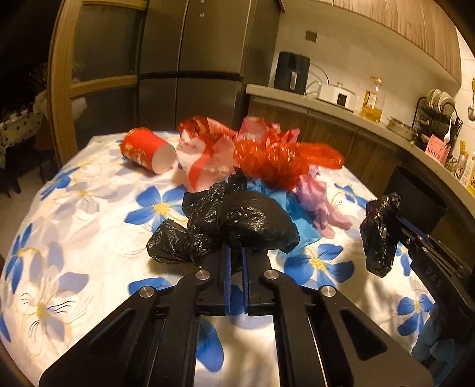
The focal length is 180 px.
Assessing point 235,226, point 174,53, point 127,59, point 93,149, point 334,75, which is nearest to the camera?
point 235,226

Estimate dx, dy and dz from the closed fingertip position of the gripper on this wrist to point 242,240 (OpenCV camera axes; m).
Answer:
(0.003, -0.011, -0.035)

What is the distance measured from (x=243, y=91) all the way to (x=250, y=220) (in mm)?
930

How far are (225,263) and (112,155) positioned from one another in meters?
0.368

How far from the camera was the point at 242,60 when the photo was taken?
2.310ft

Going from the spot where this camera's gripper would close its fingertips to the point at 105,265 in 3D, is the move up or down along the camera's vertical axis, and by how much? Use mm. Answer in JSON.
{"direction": "down", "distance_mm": 32}

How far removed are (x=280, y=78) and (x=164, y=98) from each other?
0.756 m

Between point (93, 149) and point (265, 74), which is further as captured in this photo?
point (265, 74)

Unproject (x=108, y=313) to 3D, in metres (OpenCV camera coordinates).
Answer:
(-0.103, 0.095, 0.097)

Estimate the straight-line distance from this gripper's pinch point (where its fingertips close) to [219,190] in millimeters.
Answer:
41

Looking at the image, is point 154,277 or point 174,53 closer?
point 154,277

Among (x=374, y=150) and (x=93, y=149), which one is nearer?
(x=93, y=149)

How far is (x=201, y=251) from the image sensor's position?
10.7 centimetres

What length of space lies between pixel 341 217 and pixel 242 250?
23.1 cm

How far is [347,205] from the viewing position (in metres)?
0.292

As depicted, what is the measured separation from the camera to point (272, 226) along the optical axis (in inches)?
3.87

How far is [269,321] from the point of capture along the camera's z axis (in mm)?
126

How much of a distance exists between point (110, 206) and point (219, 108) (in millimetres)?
803

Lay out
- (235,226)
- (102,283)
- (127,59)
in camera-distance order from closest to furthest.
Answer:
1. (235,226)
2. (102,283)
3. (127,59)

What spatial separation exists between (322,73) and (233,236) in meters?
1.521

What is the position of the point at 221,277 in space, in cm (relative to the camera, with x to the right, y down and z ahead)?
(-0.6, 3.6, 7.4)

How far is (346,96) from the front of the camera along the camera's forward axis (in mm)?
876

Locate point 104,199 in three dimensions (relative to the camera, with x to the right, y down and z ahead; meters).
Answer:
(-0.182, 0.006, 0.207)

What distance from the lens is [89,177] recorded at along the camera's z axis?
239 mm

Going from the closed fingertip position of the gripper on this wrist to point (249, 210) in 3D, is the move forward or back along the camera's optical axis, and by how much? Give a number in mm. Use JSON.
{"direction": "back", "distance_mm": 27}

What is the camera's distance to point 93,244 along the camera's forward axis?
14.6cm

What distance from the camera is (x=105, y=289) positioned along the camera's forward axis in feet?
0.371
